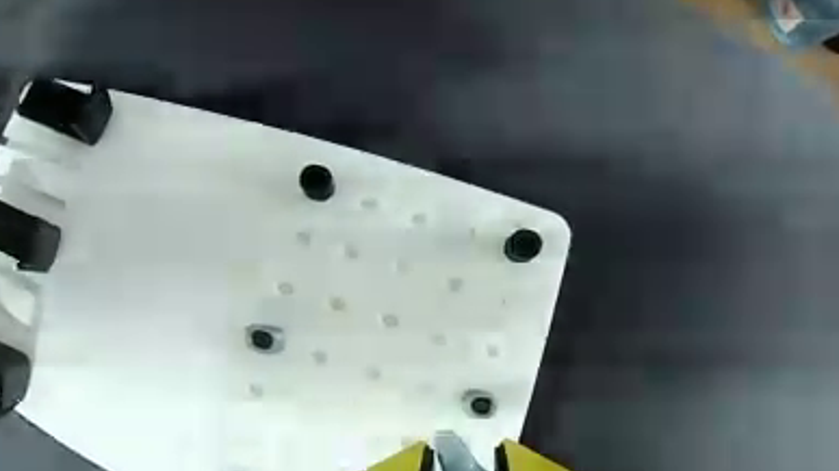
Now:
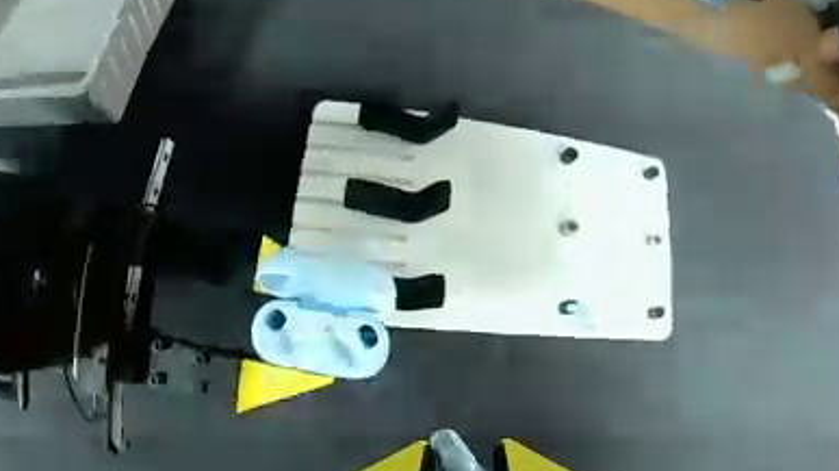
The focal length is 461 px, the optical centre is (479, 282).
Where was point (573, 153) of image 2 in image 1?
[322, 179]
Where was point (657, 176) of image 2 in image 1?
[543, 252]
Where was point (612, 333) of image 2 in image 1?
out of view
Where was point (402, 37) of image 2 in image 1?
out of view
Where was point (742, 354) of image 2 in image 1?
out of view
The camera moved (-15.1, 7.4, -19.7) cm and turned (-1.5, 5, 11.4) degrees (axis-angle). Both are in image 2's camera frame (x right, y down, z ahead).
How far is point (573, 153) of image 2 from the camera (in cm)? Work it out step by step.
Same point in image 1: (322, 179)
Lens distortion: too large to triangulate
Depth by eye ≈ 34.5 cm
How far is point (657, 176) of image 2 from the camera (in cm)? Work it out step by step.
Same point in image 1: (543, 252)
Lens distortion: too large to triangulate
Depth by eye ≈ 37.7 cm
